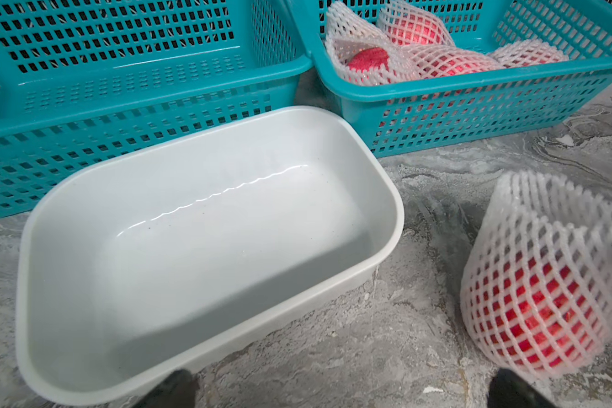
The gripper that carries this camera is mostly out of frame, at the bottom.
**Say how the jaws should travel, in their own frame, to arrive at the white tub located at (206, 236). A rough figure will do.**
Move the gripper 12 centimeters to the left, 5 centimeters down and 17 centimeters forward.

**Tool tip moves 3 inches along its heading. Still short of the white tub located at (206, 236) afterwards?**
yes

